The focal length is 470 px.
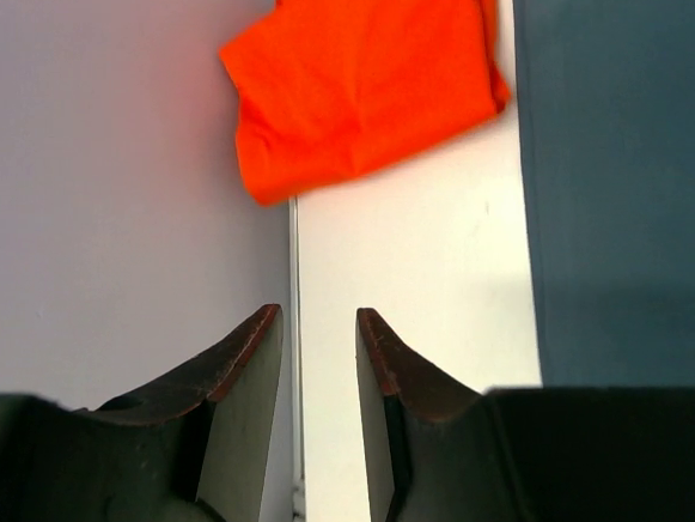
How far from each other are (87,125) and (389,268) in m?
0.27

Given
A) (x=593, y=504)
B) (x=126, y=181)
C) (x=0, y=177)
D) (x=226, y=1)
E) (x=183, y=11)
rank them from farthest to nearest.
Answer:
(x=226, y=1)
(x=183, y=11)
(x=126, y=181)
(x=0, y=177)
(x=593, y=504)

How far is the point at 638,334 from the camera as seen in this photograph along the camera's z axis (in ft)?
0.93

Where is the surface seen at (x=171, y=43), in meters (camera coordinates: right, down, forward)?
(-0.159, -0.196, 0.415)

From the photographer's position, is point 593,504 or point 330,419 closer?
point 593,504

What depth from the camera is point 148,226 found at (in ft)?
1.33

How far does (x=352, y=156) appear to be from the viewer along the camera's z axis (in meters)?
0.38

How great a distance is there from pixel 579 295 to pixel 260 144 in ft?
0.96

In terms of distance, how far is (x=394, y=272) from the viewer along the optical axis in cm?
39.9

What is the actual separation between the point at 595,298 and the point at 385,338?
0.24 m

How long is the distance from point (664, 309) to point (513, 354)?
0.326 ft

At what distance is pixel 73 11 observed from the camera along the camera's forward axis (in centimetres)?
35.0

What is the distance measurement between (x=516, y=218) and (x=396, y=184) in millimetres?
103

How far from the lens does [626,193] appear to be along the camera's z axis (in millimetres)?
285

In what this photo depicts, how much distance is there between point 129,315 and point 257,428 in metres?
0.34

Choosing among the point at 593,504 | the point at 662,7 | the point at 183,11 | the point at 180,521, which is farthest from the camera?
the point at 183,11

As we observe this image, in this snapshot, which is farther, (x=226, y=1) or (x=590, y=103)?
(x=226, y=1)

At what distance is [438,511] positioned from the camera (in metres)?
0.04

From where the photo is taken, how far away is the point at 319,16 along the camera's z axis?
38.8 cm

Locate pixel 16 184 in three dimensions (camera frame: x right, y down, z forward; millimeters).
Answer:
(-237, -54, 325)

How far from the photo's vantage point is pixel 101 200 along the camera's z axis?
0.37 meters

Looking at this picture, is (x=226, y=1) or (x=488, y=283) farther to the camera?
(x=226, y=1)

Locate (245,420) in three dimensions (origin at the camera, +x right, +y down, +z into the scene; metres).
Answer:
(-0.019, 0.030, 0.088)
